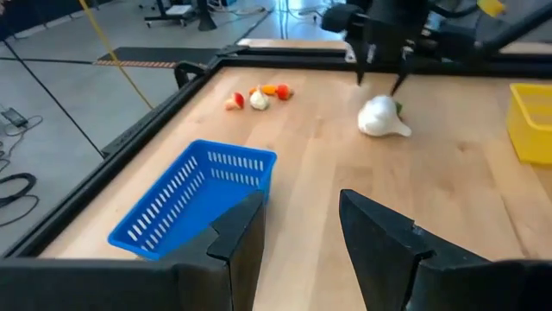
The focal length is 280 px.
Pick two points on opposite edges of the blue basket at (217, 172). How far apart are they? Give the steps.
Physical span: about 17.3 cm
Opposite edges: (109, 236), (266, 151)
Span in pixels = sqrt((266 - 109)^2 + (236 - 151)^2) = 179 px
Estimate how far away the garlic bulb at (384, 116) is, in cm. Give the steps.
Physical span: about 5.3 cm
Opposite edges: (384, 96), (384, 134)
Span in pixels = 134 - 96 = 38 px
Distance from the camera = focal length * physical span / span in pixels = 280 * 5.3 / 38 = 39.1 cm
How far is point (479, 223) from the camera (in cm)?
28.9
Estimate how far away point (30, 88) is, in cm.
275.5
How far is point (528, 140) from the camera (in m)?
0.328
